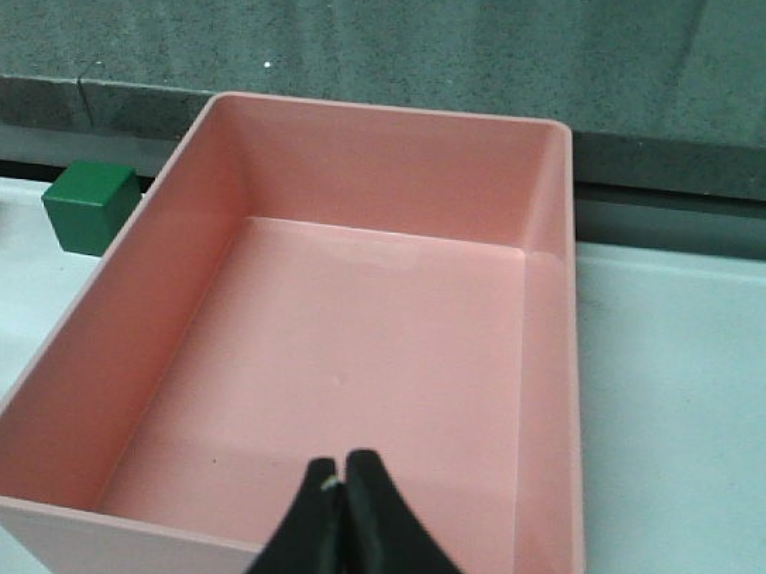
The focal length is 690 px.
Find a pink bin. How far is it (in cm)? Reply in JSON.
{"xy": [337, 278], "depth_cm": 49.4}
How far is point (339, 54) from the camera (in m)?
0.54
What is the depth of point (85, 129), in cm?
53.7
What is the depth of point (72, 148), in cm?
56.0
